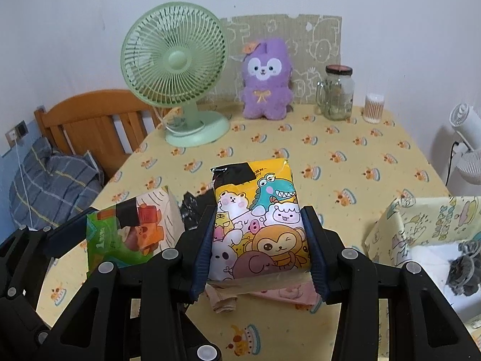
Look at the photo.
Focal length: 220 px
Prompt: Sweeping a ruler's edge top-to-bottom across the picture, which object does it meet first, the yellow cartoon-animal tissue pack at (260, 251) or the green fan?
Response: The green fan.

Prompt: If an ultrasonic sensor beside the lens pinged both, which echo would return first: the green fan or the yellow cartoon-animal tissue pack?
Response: The yellow cartoon-animal tissue pack.

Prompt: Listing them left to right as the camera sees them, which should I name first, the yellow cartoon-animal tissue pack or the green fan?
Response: The green fan.

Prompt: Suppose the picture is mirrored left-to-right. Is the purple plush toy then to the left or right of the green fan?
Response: Left.

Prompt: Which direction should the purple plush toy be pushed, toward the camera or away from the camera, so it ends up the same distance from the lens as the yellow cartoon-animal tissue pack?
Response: Toward the camera.

